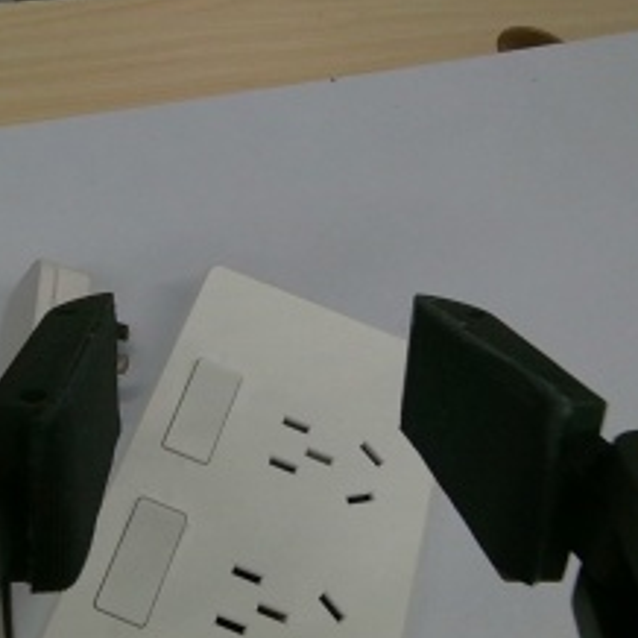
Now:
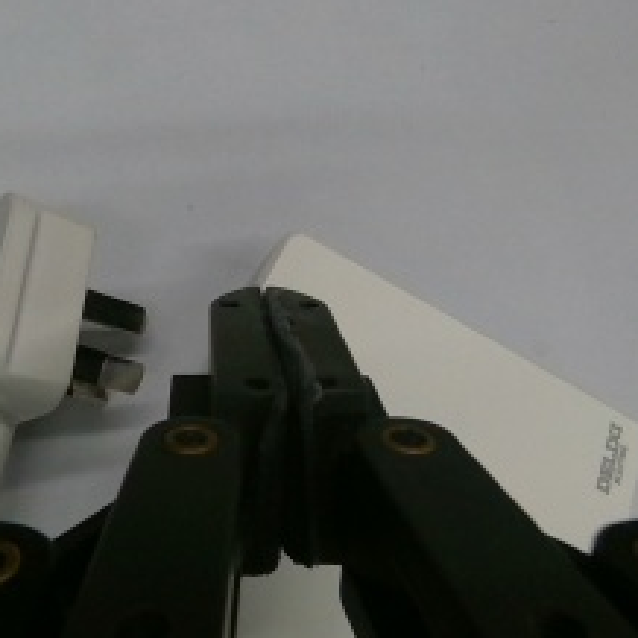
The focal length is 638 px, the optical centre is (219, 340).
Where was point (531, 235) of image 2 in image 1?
[391, 252]
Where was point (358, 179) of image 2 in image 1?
[266, 228]
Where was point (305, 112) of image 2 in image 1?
[226, 188]
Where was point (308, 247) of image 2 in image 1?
[223, 273]
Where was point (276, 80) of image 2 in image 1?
[205, 170]
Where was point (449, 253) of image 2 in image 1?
[333, 269]
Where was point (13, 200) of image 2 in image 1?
[41, 263]
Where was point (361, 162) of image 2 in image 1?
[267, 217]
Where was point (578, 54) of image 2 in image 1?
[420, 124]
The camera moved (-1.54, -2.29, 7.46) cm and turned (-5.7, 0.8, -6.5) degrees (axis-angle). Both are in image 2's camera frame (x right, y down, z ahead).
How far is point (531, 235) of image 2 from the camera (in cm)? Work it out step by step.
In image 1: (391, 252)
Lens distortion: small
With the camera's turn undone = (391, 252) rotated by (5.7, -0.8, 6.5) degrees = (397, 207)
Parallax in x = 397 - 531 = -134 px
Pixels from centre = 397 - 219 = 178 px
Depth = (focal length * move right - pixels from centre * move ahead) / parallax = (638 * (-1.54) - 178 * 7.46) / (-134) = (-982.52 - 1327.88) / (-134) = -2310.4 / (-134) = 17.2 cm
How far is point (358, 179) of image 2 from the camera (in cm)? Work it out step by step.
In image 1: (266, 228)
Lens distortion: small
With the camera's turn undone = (266, 228) rotated by (5.7, -0.8, 6.5) degrees = (274, 167)
Parallax in x = 274 - 358 = -84 px
Pixels from centre = 274 - 219 = 55 px
Depth = (focal length * move right - pixels from centre * move ahead) / parallax = (638 * (-1.54) - 55 * 7.46) / (-84) = (-982.52 - 410.3) / (-84) = -1392.82 / (-84) = 16.6 cm
